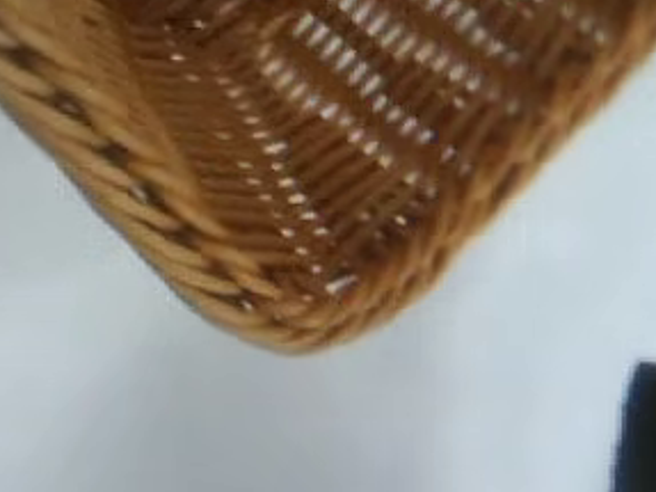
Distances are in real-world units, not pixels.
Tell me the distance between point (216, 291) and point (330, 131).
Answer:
Approximately 6.3 cm
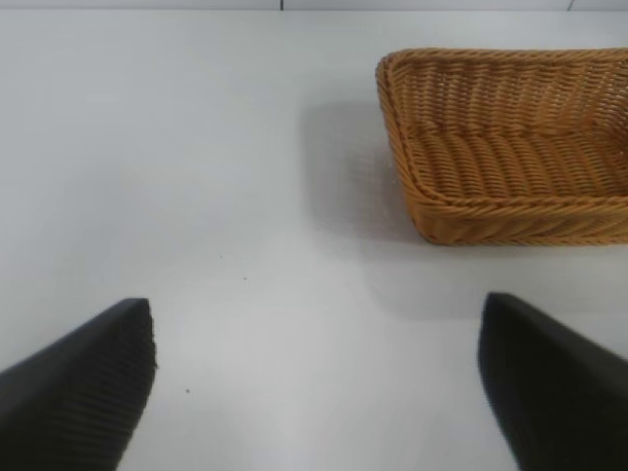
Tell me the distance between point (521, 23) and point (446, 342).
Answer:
Approximately 47.8 cm
